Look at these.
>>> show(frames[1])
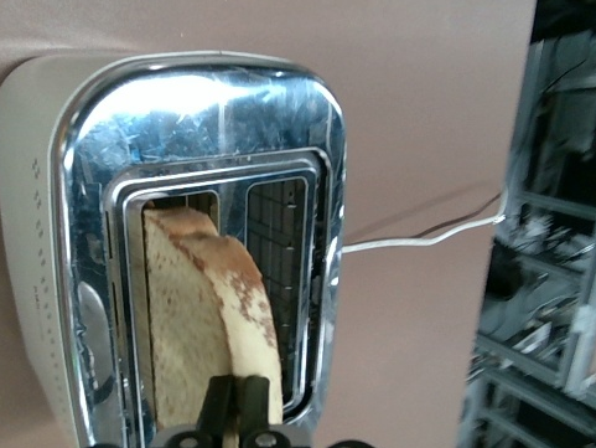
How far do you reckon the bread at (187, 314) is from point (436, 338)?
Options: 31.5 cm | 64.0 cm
64.0 cm

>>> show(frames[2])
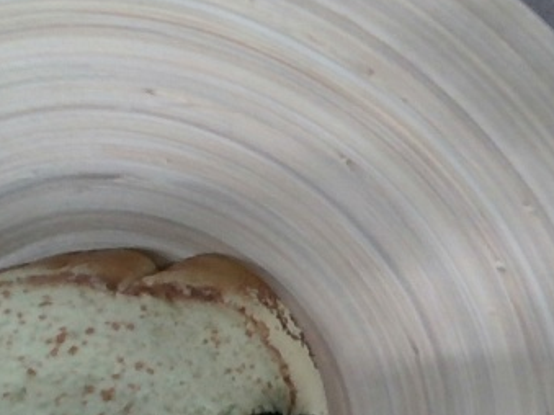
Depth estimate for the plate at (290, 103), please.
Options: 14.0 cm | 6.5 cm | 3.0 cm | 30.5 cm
14.0 cm

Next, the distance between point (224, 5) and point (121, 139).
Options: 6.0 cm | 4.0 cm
4.0 cm

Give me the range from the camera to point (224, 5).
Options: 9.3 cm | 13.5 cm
13.5 cm

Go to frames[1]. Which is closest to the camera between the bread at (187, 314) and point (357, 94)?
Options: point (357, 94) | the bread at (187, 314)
the bread at (187, 314)

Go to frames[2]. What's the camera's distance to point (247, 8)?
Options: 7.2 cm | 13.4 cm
13.4 cm

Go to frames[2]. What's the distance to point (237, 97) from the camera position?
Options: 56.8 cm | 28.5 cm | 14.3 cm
14.3 cm

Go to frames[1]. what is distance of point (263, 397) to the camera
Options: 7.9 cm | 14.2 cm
14.2 cm

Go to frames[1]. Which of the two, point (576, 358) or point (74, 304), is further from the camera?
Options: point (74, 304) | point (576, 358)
point (576, 358)

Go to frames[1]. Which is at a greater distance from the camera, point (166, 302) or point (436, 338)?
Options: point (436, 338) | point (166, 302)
point (436, 338)

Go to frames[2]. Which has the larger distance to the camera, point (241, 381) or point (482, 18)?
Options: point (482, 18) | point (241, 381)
point (241, 381)

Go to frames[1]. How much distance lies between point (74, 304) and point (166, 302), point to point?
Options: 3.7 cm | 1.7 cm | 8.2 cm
3.7 cm

